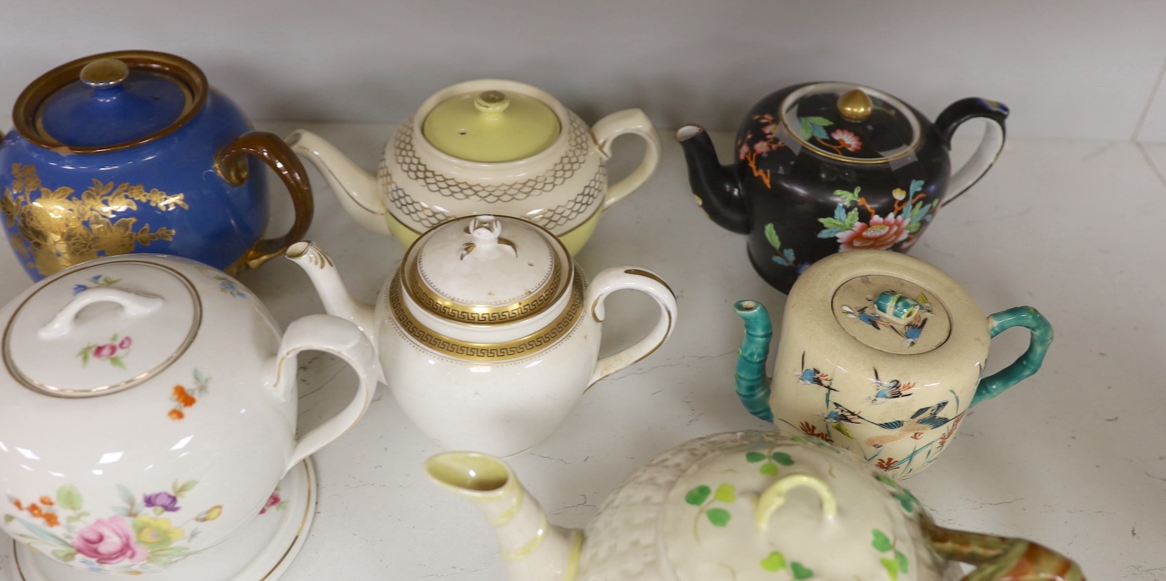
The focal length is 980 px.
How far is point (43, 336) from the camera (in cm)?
51.3
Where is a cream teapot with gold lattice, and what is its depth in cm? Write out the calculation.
Pixel: (486, 164)
Endpoints: (308, 160), (657, 153)
Span in pixels = sqrt((657 - 308)^2 + (160 - 153)^2) = 349 px
Real span ≈ 24.9 cm
Distance = focal length * real span / span in pixels = 980 * 24.9 / 349 = 69.9 cm
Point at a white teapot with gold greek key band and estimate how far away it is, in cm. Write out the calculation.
Pixel: (490, 328)
Endpoints: (326, 307), (661, 342)
Span in pixels = sqrt((661 - 326)^2 + (342 - 307)^2) = 337 px
Real span ≈ 20.2 cm
Distance = focal length * real span / span in pixels = 980 * 20.2 / 337 = 58.7 cm
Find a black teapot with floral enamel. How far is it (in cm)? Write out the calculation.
Pixel: (835, 173)
Endpoints: (697, 198), (1003, 142)
Span in pixels = sqrt((1003 - 697)^2 + (198 - 142)^2) = 311 px
Real span ≈ 21.8 cm
Distance = focal length * real span / span in pixels = 980 * 21.8 / 311 = 68.7 cm
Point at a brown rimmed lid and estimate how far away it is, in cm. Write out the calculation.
Pixel: (111, 102)
Endpoints: (13, 120), (207, 85)
Span in pixels = sqrt((207 - 13)^2 + (120 - 85)^2) = 197 px
Real span ≈ 13.1 cm
Distance = focal length * real span / span in pixels = 980 * 13.1 / 197 = 65.2 cm
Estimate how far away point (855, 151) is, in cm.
67.3
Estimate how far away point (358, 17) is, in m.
0.825
